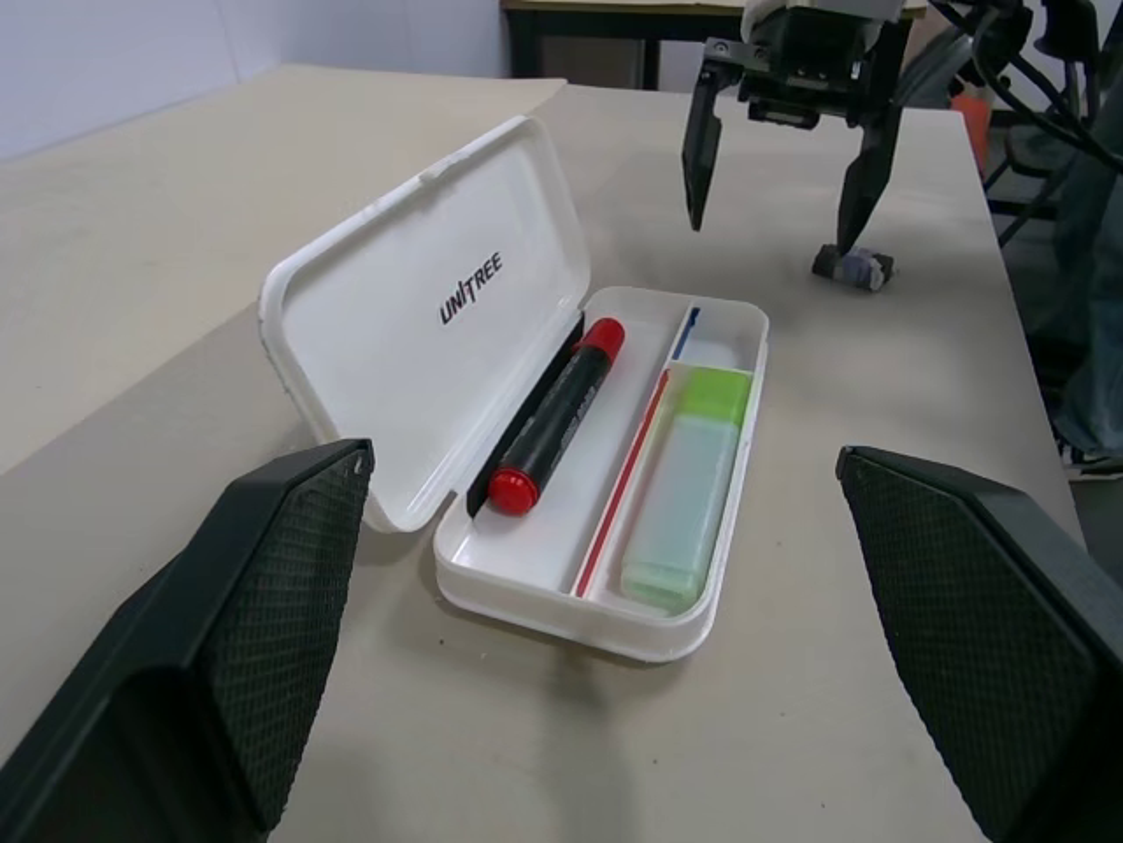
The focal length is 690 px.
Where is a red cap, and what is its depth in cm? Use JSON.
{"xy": [513, 492], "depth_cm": 22.3}
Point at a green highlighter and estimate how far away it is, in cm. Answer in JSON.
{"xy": [669, 552], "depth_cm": 20.7}
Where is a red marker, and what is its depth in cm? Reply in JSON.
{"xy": [532, 457], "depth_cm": 22.9}
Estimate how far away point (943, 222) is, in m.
0.43
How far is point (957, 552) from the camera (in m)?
0.07
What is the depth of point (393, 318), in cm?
20.4
